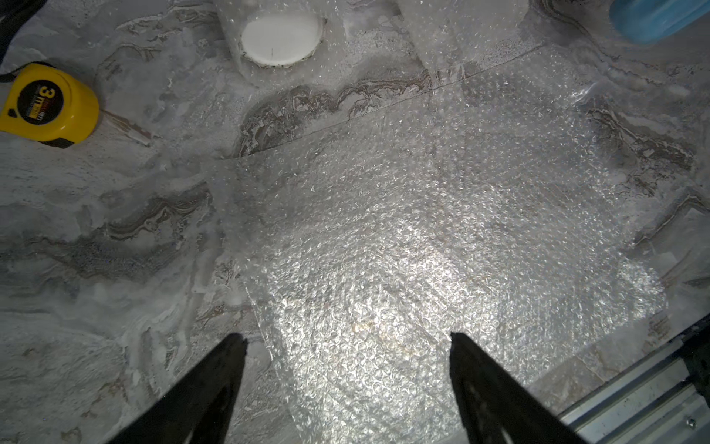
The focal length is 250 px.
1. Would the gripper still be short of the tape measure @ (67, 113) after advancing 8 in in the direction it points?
nope
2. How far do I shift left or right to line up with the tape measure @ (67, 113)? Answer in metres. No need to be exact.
left: 0.23 m
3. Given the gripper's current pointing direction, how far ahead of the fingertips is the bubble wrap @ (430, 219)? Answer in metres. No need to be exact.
0.16 m
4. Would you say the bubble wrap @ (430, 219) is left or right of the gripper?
right
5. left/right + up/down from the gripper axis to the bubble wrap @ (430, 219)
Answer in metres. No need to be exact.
right: 0.08 m and down: 0.03 m
